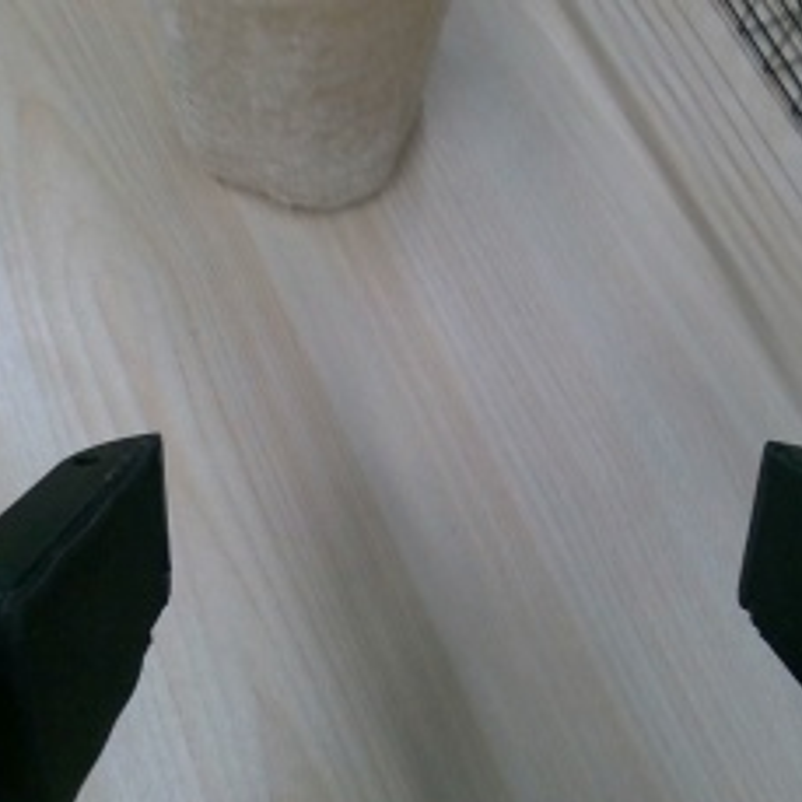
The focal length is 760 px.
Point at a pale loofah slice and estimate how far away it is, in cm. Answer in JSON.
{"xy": [295, 71], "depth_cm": 14.2}
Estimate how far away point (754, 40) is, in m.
0.197
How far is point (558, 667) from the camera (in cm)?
16.3
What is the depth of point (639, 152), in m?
0.190
